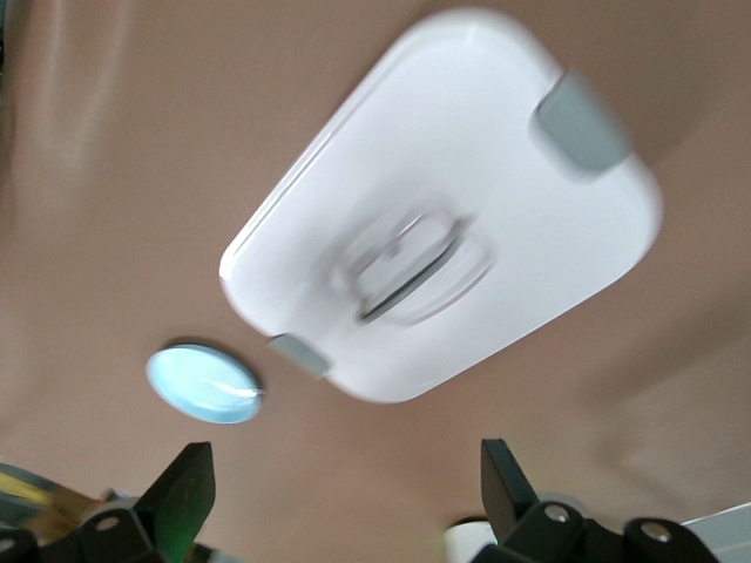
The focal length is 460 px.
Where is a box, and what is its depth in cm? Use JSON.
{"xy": [493, 164], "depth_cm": 30.6}
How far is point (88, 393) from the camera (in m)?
0.84
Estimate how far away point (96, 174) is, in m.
0.55
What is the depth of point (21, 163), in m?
0.56
